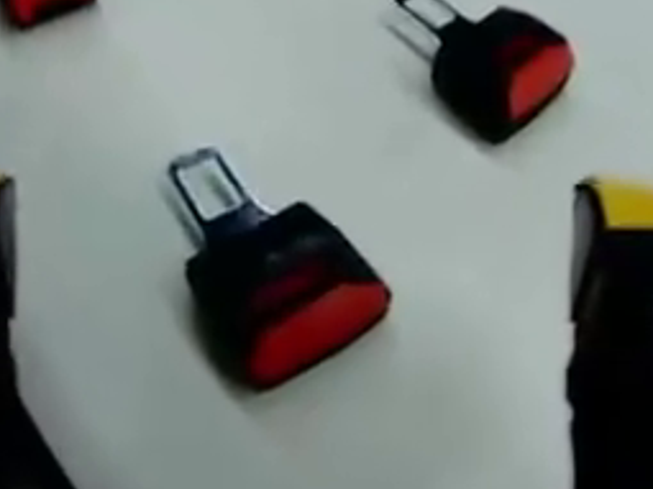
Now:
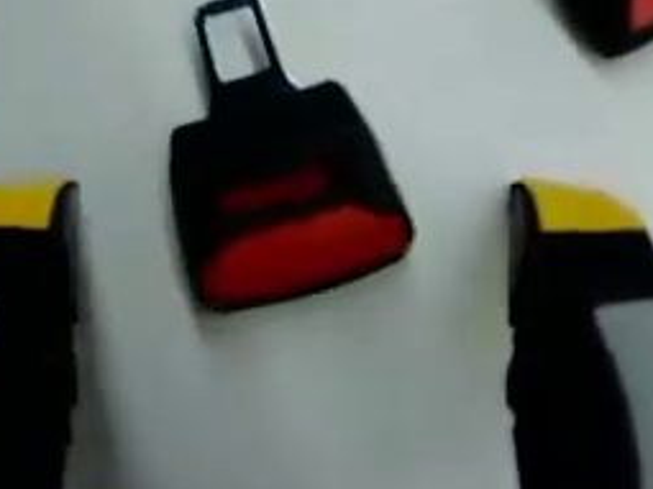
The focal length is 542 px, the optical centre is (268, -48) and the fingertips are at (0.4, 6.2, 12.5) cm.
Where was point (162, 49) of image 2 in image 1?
[145, 202]
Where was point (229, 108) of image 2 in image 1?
[220, 238]
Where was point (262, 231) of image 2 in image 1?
[284, 318]
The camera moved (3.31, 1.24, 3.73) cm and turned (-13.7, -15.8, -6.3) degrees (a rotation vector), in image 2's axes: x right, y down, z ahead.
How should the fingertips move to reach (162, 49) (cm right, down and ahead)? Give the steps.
In image 1: (145, 202)
Lens distortion: too large to triangulate
Depth by eye ≈ 16.8 cm
Right of the camera = (x − centre x) × depth ÷ focal length = (162 − 268) × 16.8 ÷ 542 = -3.3 cm
Down from the camera = (y − centre y) × depth ÷ focal length = (49 − (-48)) × 16.8 ÷ 542 = 3.0 cm
Offset = (right, down, depth) − fingertips = (-3.3, 3.0, 16.8) − (0.4, 6.2, 12.5) = (-3.7, -3.2, 4.3) cm
Between the fingers? no
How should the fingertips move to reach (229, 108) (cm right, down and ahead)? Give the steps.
In image 1: (220, 238)
Lens distortion: large, but it mostly cancels out here
Corrected for the turn = (220, 238) rotated by (13.7, 15.8, 6.3) degrees = (347, 91)
Parallax in x = 347 − 229 = 118 px
Pixels from centre = 347 − 268 = 79 px
Depth = (focal length × move right − pixels from centre × move ahead) ÷ parallax = (542 × 3.31 − 79 × 3.73) ÷ 118 = (1794.02 − 294.67) ÷ 118 = 1499.35 ÷ 118 = 12.7 cm
Right of the camera = (x − centre x) × depth ÷ focal length = (229 − 268) × 12.7 ÷ 542 = -0.9 cm
Down from the camera = (y − centre y) × depth ÷ focal length = (108 − (-48)) × 12.7 ÷ 542 = 3.7 cm
Offset = (right, down, depth) − fingertips = (-0.9, 3.7, 12.7) − (0.4, 6.2, 12.5) = (-1.3, -2.5, 0.2) cm
Between the fingers? no
